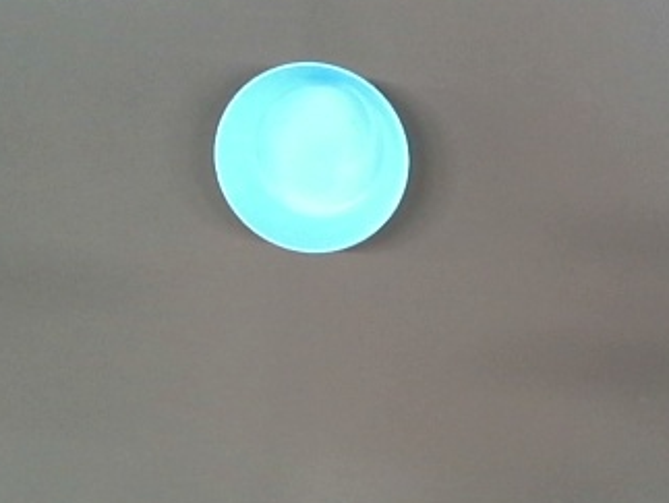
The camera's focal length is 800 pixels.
the spot at pixel 88,179 depth: 573 mm
the spot at pixel 102,114 observed depth: 560 mm
the spot at pixel 98,452 depth estimate: 637 mm
